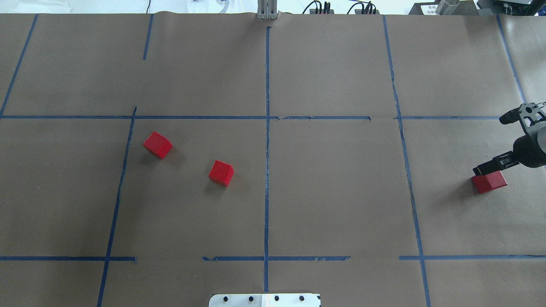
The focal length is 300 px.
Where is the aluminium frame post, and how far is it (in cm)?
(267, 10), 99.1 cm
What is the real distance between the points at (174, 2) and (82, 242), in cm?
94.1
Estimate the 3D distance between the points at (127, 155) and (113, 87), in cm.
24.3
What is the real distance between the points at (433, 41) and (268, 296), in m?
0.947
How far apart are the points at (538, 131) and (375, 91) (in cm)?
41.8
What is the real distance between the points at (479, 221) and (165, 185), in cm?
85.1
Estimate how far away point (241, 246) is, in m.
0.766
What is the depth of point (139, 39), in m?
0.992
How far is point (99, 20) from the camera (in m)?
1.026
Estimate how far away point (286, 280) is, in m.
0.738
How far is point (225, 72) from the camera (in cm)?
95.5
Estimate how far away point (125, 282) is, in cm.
73.4
